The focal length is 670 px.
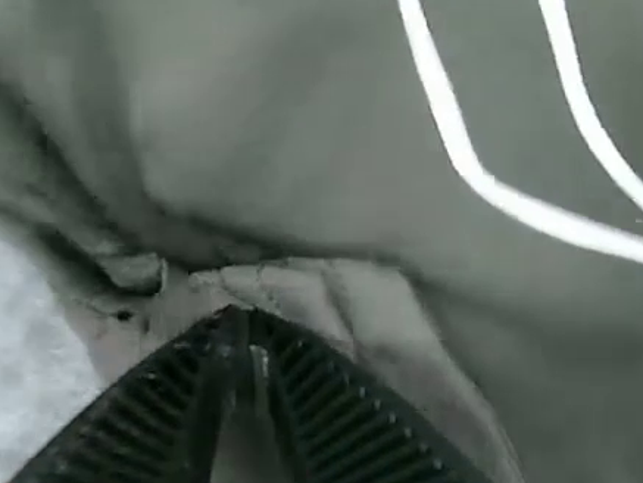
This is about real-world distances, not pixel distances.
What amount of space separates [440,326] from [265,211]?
0.132ft

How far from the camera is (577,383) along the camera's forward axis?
0.131 metres

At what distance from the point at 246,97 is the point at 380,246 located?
3.6 centimetres

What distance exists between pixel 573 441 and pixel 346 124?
79mm

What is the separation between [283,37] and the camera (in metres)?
0.106

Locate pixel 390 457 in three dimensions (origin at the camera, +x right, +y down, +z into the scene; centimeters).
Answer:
(1.0, 3.0, 9.3)

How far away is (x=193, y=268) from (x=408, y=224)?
4.3 centimetres

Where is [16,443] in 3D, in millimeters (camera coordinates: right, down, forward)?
(-68, 45, 148)

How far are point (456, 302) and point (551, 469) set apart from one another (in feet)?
0.145

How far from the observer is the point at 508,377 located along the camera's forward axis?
13.1 cm

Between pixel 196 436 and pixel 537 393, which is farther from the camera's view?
pixel 537 393

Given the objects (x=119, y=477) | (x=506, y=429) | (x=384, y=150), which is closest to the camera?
(x=119, y=477)

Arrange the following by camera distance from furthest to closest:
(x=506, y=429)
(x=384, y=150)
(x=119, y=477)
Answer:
1. (x=506, y=429)
2. (x=384, y=150)
3. (x=119, y=477)

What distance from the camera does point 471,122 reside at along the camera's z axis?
0.111 m

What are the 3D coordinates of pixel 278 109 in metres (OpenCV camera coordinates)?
(-0.007, -0.022, 0.111)

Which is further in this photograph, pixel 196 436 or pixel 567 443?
pixel 567 443

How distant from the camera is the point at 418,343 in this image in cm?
12.6

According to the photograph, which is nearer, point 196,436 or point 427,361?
point 196,436

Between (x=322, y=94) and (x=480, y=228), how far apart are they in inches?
1.42

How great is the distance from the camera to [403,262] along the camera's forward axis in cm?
12.3

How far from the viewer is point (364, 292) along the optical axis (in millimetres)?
125

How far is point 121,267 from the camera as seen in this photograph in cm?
12.7

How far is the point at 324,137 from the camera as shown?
113 millimetres
